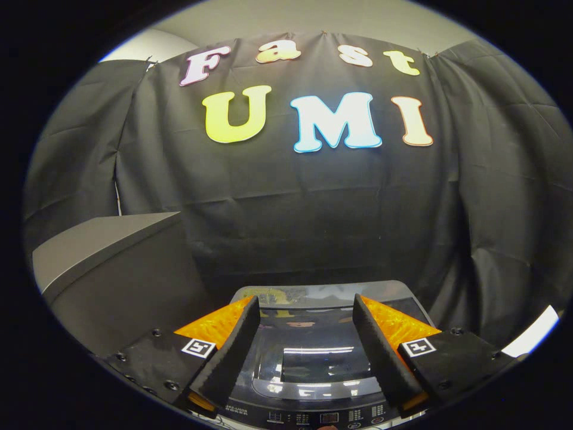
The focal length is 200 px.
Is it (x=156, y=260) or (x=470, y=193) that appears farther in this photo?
(x=470, y=193)

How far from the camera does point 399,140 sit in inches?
26.01

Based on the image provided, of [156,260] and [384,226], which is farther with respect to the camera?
[384,226]

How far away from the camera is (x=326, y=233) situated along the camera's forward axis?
77.9cm

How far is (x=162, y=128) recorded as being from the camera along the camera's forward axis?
0.691 metres

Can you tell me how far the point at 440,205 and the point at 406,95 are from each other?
2.039 feet

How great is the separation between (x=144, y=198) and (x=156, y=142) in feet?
0.974

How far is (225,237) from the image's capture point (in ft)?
2.698

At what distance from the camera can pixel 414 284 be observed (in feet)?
2.585

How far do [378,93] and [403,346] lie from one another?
3.158 feet

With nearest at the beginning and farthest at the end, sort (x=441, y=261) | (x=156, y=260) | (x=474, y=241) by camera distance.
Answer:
1. (x=156, y=260)
2. (x=474, y=241)
3. (x=441, y=261)

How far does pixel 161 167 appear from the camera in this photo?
727 mm

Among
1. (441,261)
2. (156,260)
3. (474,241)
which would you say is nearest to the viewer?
(156,260)

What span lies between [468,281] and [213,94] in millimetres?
1531

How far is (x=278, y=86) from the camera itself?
696 mm

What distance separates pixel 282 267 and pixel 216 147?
66.2 cm

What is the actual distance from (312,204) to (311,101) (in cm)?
50.8

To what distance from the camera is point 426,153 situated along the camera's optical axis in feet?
2.137

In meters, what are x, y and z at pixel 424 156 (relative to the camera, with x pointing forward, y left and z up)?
(0.656, -0.581, 0.301)

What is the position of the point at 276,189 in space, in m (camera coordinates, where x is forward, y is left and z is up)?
(0.774, 0.041, 0.116)

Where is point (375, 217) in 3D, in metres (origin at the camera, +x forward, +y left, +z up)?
(0.739, -0.362, -0.007)

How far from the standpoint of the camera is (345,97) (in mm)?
656

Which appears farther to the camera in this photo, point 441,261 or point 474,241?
point 441,261
